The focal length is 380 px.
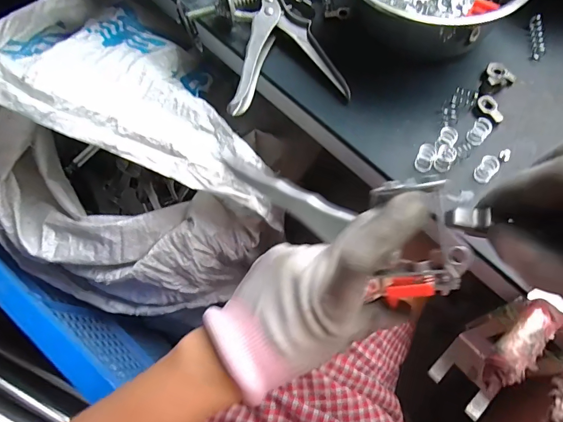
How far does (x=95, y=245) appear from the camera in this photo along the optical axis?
0.44m

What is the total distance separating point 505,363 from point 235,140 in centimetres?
31.2

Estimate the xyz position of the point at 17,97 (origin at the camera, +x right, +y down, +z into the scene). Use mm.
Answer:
(-212, -91, 341)

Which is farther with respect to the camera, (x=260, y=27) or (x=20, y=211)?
(x=20, y=211)

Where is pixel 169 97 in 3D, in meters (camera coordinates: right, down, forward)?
(-0.111, -0.114, 0.409)

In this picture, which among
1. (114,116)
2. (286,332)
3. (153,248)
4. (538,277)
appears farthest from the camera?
(153,248)

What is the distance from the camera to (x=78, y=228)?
42.3 centimetres

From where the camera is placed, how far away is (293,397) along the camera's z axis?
0.34 m

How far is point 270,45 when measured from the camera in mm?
395

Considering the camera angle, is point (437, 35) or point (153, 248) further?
point (153, 248)

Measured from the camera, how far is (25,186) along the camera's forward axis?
0.47 meters

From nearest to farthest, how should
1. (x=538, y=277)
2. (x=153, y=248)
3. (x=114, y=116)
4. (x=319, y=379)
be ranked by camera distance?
1. (x=538, y=277)
2. (x=319, y=379)
3. (x=114, y=116)
4. (x=153, y=248)

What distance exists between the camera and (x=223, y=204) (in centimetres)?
46.4

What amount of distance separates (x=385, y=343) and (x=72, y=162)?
1.609ft

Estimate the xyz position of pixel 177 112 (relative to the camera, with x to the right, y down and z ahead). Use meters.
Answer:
(-0.103, -0.099, 0.408)

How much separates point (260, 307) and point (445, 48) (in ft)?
1.01

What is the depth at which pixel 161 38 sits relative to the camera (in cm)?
46.2

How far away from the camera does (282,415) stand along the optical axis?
1.118 feet

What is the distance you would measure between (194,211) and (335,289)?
294mm

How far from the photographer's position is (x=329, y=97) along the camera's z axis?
377mm

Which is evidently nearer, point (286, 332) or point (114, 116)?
point (286, 332)

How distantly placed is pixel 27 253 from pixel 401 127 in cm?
41.0

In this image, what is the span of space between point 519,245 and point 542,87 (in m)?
0.30
